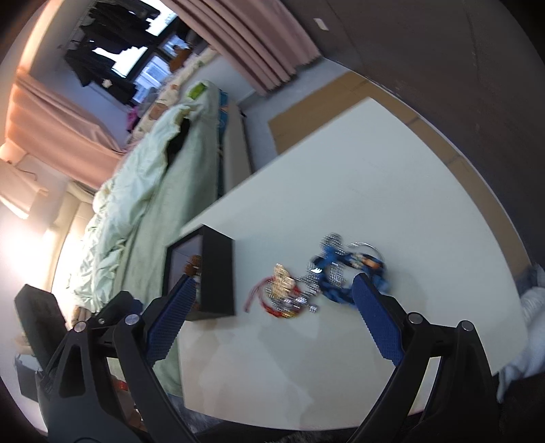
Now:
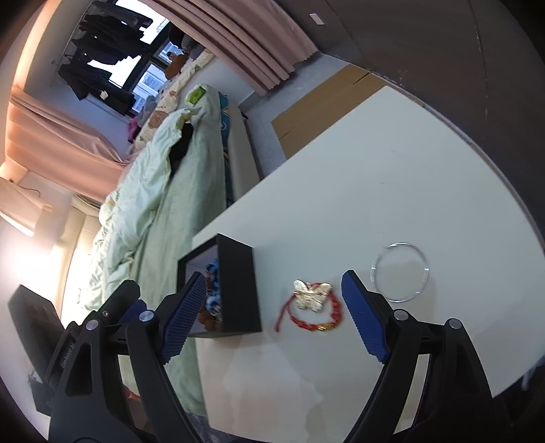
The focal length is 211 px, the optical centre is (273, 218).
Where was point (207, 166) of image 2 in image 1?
[201, 162]
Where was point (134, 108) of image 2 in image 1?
[135, 98]
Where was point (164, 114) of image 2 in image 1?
[164, 107]
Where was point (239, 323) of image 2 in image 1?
[215, 306]
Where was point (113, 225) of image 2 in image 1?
[107, 213]
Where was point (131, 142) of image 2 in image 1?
[130, 132]
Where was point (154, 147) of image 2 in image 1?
[152, 139]
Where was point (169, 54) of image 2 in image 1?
[174, 47]
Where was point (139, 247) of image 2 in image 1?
[131, 235]
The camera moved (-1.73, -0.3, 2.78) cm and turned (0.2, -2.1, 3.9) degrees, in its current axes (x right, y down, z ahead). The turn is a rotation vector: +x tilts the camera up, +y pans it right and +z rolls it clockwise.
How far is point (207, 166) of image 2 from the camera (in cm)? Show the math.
Match in image 1: (201, 162)
Lens distortion: too large to triangulate
Estimated depth ≈ 63.3 cm
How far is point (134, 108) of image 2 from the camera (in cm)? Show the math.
Match in image 1: (135, 98)
Lens distortion: too large to triangulate
Estimated depth ≈ 199.2 cm
